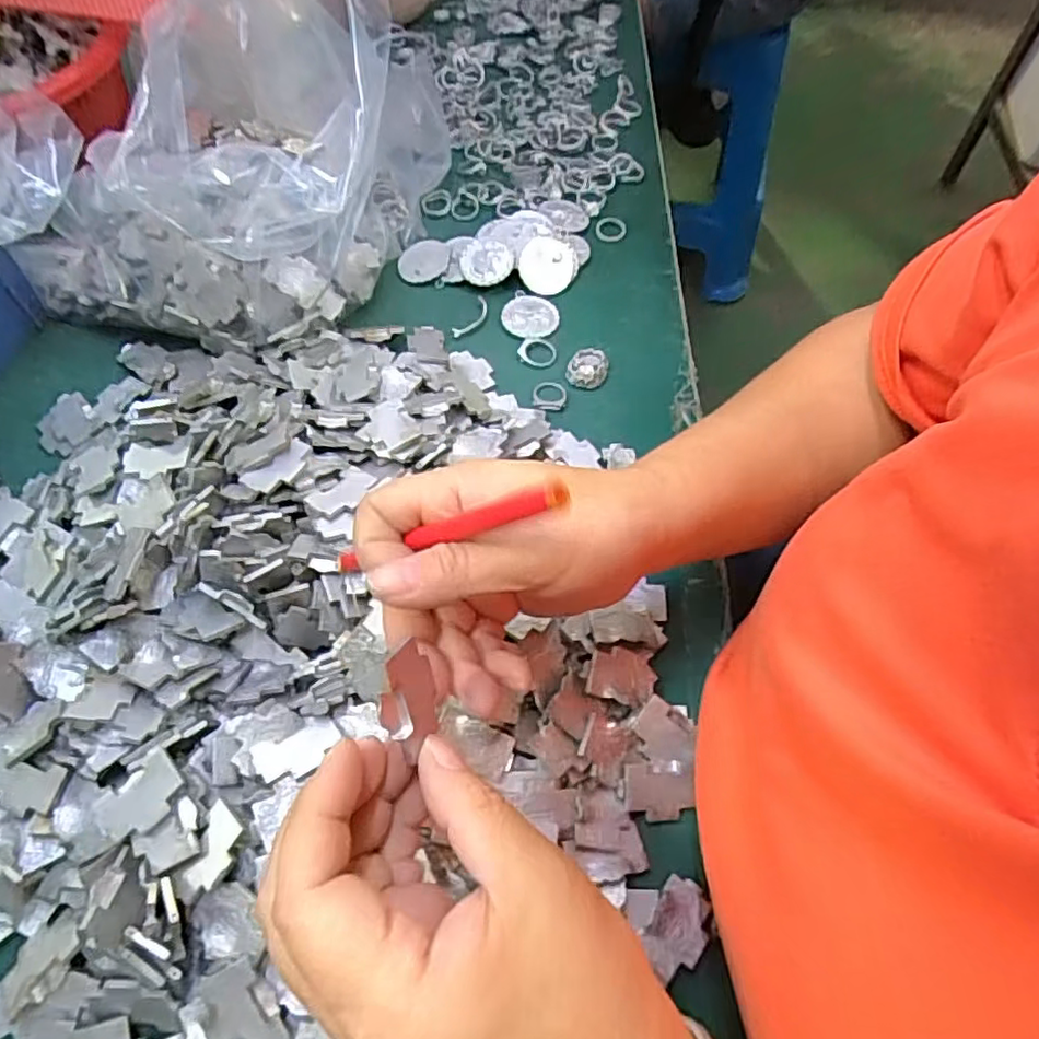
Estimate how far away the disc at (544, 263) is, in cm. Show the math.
Edge pixels: (517, 266), (579, 266)
Real size ≈ 4.3 cm
Size in the image = 579 − 517 = 62 px
Focal length ≈ 700 px
Distance = focal length × real size / size in the image = 700 × 4.3 / 62 = 48.5 cm
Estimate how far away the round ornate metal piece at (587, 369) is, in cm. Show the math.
Edge pixels: (565, 369), (609, 369)
Real size ≈ 2.8 cm
Size in the image = 609 − 565 = 44 px
Distance = focal length × real size / size in the image = 700 × 2.8 / 44 = 44.5 cm
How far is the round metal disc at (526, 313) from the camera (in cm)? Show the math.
Edge pixels: (500, 316), (560, 316)
Real size ≈ 4.0 cm
Size in the image = 560 − 500 = 60 px
Distance = focal length × real size / size in the image = 700 × 4.0 / 60 = 46.7 cm
